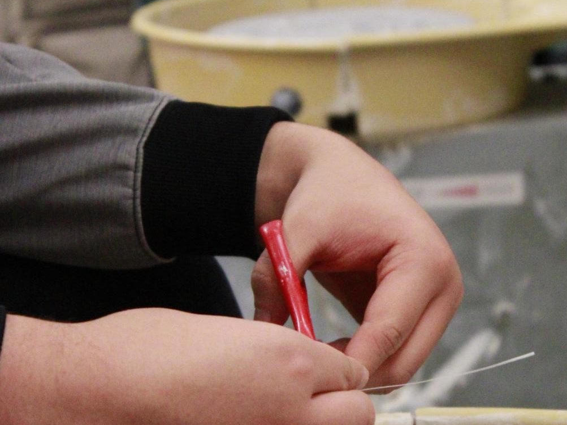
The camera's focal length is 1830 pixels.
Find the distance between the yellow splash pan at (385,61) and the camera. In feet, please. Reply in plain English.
Around 5.3ft.

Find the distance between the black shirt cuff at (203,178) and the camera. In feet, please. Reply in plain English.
Around 3.6ft.

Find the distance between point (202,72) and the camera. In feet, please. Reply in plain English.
Around 5.4ft.

